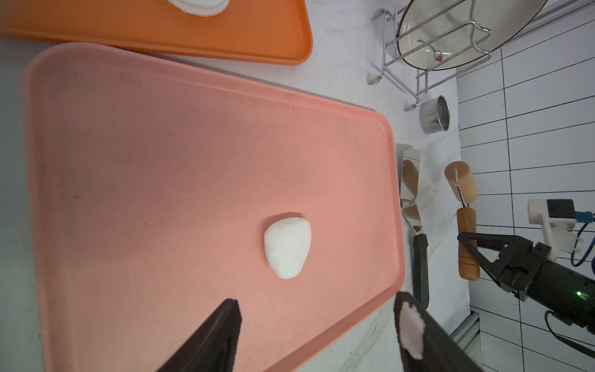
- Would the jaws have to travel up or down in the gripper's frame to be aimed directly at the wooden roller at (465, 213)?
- down
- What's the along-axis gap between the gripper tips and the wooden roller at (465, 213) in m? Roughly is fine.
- 0.25 meters
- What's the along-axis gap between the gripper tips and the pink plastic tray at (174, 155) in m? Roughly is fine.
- 0.10 meters
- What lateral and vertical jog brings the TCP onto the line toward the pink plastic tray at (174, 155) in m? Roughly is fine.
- left by 0.11 meters, then up by 0.03 meters
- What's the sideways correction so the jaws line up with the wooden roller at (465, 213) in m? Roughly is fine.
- right by 0.29 meters
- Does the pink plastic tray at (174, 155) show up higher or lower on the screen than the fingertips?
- higher
